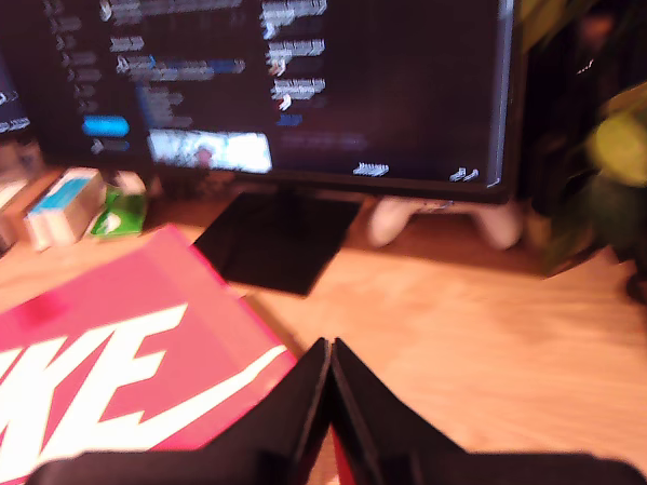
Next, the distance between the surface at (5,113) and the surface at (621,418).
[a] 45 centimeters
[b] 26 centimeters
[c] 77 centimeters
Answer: c
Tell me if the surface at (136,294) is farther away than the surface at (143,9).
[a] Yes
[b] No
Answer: b
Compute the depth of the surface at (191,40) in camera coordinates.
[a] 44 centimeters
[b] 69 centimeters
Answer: a
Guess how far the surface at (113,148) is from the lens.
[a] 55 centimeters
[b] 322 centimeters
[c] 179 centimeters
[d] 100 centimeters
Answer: a
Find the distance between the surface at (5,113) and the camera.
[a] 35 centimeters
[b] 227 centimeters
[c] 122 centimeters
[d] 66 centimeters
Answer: d
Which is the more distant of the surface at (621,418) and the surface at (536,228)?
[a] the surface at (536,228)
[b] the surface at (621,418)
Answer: a
